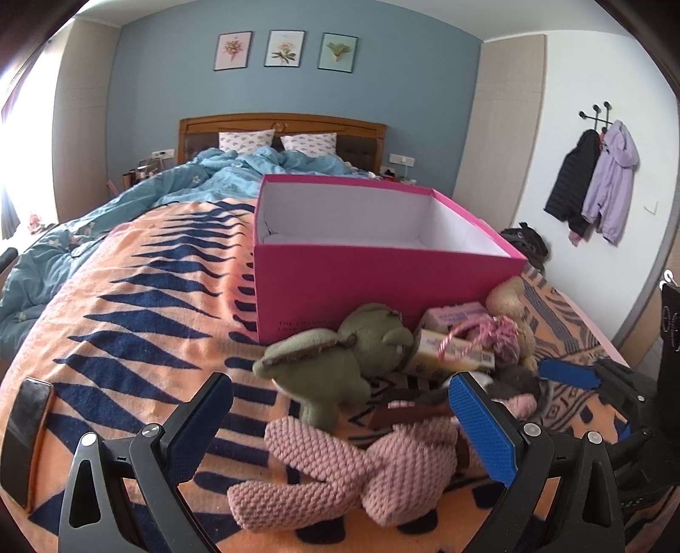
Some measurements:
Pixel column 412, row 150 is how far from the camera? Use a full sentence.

The camera is separated from pixel column 412, row 150 by 2034 mm.

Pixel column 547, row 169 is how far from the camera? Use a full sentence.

The camera is separated from pixel column 547, row 169 by 1219 mm.

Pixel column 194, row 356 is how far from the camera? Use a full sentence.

The camera is separated from pixel column 194, row 356 by 207 mm.

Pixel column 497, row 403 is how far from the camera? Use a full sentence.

The camera is separated from pixel column 497, row 403 by 78 mm.

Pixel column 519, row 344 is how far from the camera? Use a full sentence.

The camera is separated from pixel column 519, row 344 by 215 mm.

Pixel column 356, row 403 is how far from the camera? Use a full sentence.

The camera is separated from pixel column 356, row 403 by 184 mm.

